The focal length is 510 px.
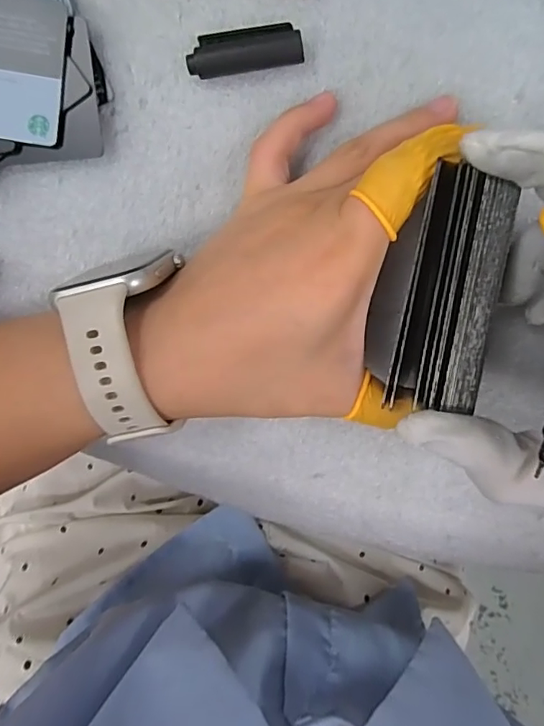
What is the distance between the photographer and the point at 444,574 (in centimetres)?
42.5

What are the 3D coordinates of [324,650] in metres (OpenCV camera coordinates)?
(0.028, 0.140, 0.276)

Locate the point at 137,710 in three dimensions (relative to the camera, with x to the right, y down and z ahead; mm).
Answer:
(-49, 129, 217)

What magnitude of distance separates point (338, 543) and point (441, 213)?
0.30m

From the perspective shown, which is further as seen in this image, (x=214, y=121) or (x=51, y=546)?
(x=51, y=546)

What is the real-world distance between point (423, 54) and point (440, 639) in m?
0.26

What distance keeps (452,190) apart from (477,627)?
1.17 m

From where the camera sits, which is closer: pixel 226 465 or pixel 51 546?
pixel 226 465

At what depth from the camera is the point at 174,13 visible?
7.43 inches

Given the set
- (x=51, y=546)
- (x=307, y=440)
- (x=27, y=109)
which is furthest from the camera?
(x=51, y=546)

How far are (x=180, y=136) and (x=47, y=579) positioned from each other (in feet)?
1.08

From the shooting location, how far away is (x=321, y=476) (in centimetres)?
23.6

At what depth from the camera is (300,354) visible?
0.17m

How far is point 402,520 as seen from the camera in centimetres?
24.0

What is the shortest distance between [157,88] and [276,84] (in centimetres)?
4.8

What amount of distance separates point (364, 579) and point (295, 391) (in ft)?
0.82

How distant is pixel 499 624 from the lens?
3.638ft

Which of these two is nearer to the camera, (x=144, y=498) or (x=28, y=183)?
(x=28, y=183)

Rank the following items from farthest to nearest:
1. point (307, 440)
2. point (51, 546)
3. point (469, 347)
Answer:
point (51, 546)
point (307, 440)
point (469, 347)

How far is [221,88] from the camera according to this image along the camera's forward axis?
0.646ft

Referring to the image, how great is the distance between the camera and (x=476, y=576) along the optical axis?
1081 mm

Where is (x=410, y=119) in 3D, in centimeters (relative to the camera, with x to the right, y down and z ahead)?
(5.3, -9.3, 18.1)

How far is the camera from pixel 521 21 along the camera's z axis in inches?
7.12
